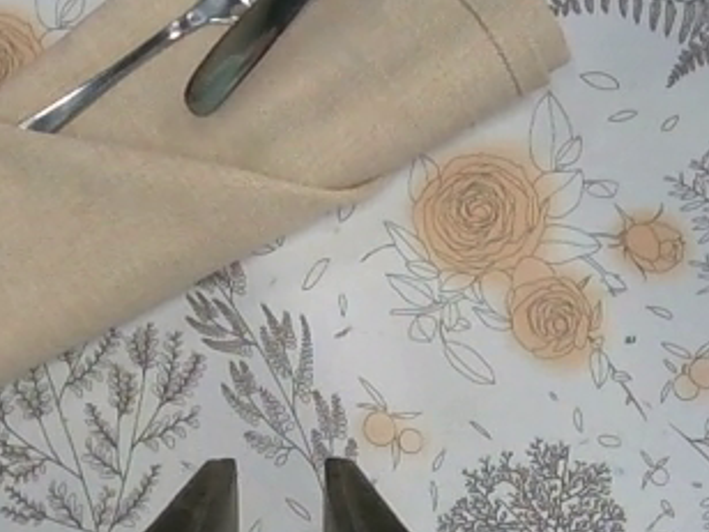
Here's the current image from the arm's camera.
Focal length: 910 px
<question>How far from the camera would you say the spot at pixel (397, 261) is? (in millimeters) A rough figure will do.</question>
<answer>About 303 mm</answer>
<question>600 mm: is the spot at pixel (468, 61) farther than that from the camera?</question>
<answer>No</answer>
<question>Depth to the spot at pixel (624, 436), please. (in millimeters) A rough figure will do.</question>
<answer>About 299 mm</answer>
